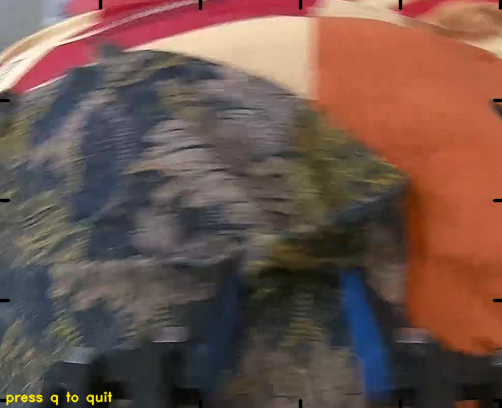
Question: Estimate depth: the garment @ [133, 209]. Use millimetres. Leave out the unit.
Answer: 112

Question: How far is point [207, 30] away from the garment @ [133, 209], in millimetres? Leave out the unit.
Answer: 129

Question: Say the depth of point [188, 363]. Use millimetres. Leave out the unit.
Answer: 71

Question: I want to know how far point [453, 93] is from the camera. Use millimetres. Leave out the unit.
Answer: 138

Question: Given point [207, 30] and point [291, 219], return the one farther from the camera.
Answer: point [207, 30]

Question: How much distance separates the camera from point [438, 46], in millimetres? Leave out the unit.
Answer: 152

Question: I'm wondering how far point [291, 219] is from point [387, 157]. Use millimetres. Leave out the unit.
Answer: 59

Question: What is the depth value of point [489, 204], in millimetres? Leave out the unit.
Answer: 113

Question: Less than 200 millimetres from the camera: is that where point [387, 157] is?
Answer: Yes

